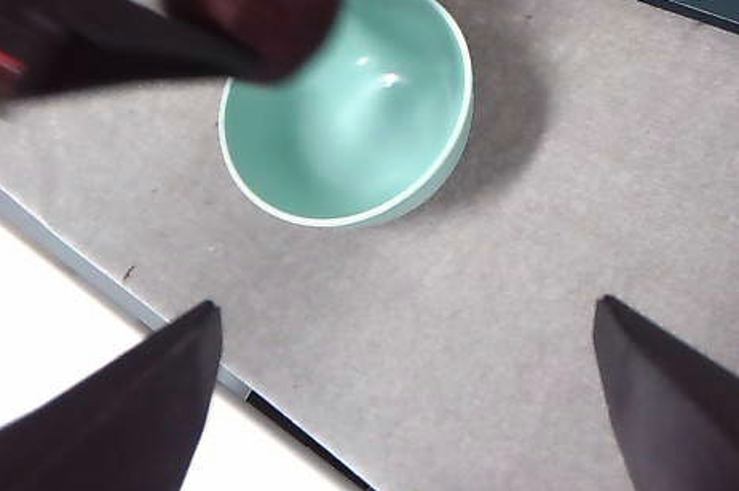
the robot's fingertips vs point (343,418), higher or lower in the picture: Higher.
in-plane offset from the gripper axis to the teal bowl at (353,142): Left: 2.8 centimeters, down: 5.7 centimeters.
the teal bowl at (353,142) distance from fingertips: 24.7 centimeters.
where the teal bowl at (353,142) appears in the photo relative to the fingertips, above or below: Above.
